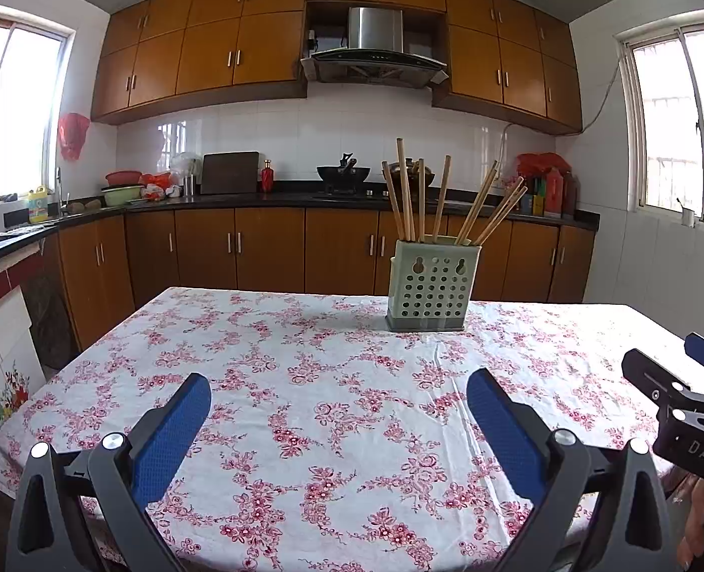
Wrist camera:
Find the real distance, not the image one, between the spot at pixel (522,341) and the spot at pixel (553,206). Round it. -> 183 centimetres.
Could you check which is nearer to the camera, the spot at pixel (522,341) or the spot at pixel (309,194)? -> The spot at pixel (522,341).
Please compute the straight-line distance between the spot at pixel (379,180) and the spot at pixel (512,263). Round it. -> 103 centimetres.
How far does the spot at pixel (512,263) lie from the point of view of this shot? Round it. -> 167 centimetres.
What's the straight distance from the spot at pixel (275,325) over to the spot at pixel (309,194)? Round it. -> 148 centimetres.
quick check: the spot at pixel (379,180) or the spot at pixel (107,268) closer to cam? -> The spot at pixel (107,268).
Which one's further back, the spot at pixel (275,325) or the spot at pixel (553,206)? -> The spot at pixel (553,206).
